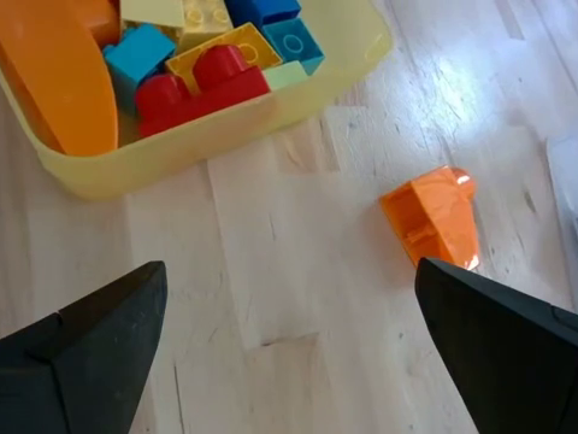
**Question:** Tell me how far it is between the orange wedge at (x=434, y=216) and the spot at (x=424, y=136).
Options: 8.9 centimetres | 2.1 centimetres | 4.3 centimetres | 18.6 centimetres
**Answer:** 8.9 centimetres

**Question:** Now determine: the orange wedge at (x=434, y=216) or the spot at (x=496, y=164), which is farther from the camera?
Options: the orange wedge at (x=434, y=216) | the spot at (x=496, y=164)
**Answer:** the spot at (x=496, y=164)

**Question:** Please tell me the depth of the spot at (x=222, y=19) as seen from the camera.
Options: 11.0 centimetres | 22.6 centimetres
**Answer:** 22.6 centimetres

